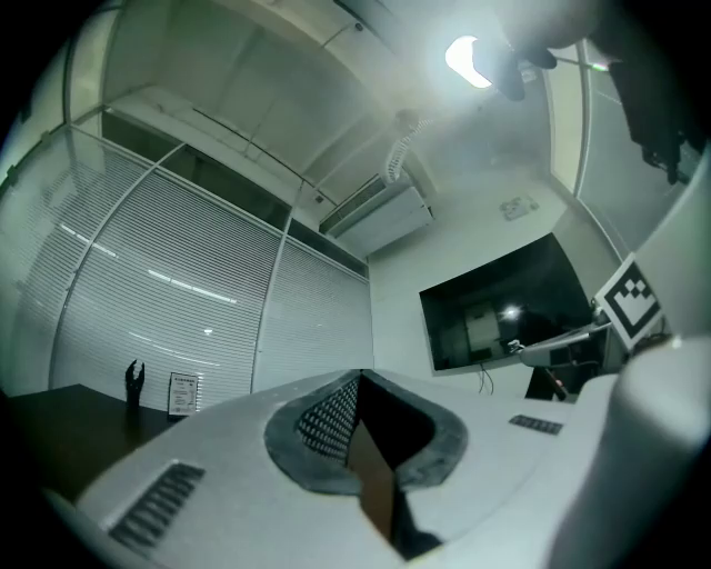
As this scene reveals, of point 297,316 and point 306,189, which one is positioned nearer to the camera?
point 297,316

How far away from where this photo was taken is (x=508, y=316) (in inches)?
37.76

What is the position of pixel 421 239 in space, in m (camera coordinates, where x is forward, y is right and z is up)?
(2.070, 0.819, 0.599)

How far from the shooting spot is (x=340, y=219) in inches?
71.92

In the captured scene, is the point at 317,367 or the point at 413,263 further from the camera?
the point at 413,263

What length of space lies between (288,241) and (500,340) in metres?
1.947

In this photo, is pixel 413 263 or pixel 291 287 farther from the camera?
pixel 413 263

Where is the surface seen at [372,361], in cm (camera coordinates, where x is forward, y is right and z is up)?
(183.7, 16.2, -88.4)

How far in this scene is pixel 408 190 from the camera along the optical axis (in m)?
1.499

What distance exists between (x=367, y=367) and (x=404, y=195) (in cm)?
186.5

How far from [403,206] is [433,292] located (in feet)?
3.134

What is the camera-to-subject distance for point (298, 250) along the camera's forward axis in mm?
1571

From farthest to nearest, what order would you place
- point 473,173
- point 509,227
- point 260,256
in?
point 473,173
point 509,227
point 260,256

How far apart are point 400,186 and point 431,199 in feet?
3.322

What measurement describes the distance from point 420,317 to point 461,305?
0.512m

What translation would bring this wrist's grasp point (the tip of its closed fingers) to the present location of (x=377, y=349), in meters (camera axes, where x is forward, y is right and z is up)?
(1.775, 0.208, -0.698)

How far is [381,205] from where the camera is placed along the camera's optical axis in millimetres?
1669

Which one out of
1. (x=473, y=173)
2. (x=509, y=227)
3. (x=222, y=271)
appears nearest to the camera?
(x=222, y=271)

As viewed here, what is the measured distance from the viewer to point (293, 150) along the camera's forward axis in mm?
1656

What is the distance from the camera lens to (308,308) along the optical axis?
1449mm

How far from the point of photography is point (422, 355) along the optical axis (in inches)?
59.51

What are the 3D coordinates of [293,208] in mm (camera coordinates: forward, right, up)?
(1681, -711, 848)

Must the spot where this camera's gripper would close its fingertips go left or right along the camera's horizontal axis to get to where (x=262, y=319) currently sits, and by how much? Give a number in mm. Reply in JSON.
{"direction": "left", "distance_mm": 700}

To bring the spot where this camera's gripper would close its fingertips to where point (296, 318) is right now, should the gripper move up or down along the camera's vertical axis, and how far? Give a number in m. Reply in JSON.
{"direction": "down", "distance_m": 0.220}

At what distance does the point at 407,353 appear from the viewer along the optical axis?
5.325 feet

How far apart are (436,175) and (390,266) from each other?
1.423 meters

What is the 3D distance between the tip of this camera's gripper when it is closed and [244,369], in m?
1.191
